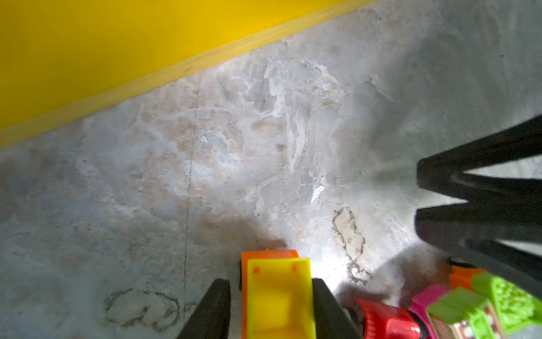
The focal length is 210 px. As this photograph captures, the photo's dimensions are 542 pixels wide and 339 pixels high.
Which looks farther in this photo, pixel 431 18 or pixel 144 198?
pixel 431 18

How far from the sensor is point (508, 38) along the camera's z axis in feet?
0.536

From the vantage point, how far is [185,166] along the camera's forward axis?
0.108 meters

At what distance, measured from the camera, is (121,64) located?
0.335 ft

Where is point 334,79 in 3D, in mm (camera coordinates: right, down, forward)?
(40, -53, 131)

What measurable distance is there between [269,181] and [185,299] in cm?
7.0

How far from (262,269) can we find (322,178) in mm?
63

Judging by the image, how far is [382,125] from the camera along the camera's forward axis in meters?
0.133

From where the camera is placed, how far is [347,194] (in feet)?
0.406

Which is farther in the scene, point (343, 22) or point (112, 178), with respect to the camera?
point (343, 22)

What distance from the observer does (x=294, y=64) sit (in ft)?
0.416

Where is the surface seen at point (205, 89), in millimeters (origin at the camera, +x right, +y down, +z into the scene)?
(-36, -41, 115)

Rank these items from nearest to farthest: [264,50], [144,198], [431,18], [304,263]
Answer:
[304,263] < [144,198] < [264,50] < [431,18]

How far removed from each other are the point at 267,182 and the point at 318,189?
0.030m

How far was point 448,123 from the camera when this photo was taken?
0.144m

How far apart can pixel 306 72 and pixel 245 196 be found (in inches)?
3.12

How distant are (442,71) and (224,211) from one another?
17.4cm

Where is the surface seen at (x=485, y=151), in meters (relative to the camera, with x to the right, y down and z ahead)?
(0.101, -0.008, 0.099)

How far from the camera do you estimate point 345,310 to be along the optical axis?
11.2cm

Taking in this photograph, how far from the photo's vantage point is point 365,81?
0.135 metres

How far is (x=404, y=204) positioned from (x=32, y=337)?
20.1 cm

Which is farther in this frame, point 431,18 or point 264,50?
point 431,18

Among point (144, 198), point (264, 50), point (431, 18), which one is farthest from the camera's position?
point (431, 18)
